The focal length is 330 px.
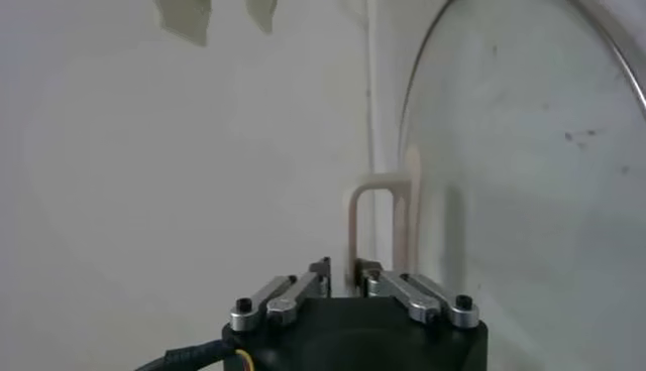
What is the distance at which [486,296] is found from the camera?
0.605ft

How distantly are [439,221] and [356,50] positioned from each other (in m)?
0.38

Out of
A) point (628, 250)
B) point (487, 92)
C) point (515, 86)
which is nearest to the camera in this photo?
point (628, 250)

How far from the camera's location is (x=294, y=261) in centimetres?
61.2

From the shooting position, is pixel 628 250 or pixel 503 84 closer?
pixel 628 250

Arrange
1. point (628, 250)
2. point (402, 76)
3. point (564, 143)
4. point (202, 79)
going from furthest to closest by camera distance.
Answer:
point (202, 79)
point (402, 76)
point (564, 143)
point (628, 250)

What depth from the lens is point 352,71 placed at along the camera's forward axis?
0.55 metres

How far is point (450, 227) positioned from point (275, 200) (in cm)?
39.9

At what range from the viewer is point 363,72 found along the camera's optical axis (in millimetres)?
547

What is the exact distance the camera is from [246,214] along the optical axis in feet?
1.94

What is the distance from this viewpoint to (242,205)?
58.9 centimetres

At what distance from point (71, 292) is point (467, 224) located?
717 millimetres

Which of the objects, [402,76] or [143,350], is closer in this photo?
[402,76]

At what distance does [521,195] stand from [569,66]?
0.06m

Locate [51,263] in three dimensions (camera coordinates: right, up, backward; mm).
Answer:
(-501, -137, -599)

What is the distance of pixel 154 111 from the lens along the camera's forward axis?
0.55 m

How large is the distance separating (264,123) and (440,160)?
38.2 centimetres

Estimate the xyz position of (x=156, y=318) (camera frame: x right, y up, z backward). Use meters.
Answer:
(-0.324, -0.248, -0.630)

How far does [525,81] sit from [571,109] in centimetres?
2.9

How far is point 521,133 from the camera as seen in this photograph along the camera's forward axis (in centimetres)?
14.2

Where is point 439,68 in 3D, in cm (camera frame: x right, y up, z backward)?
(7.7, 8.2, -22.5)

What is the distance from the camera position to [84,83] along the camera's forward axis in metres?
0.54

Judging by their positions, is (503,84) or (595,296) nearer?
(595,296)
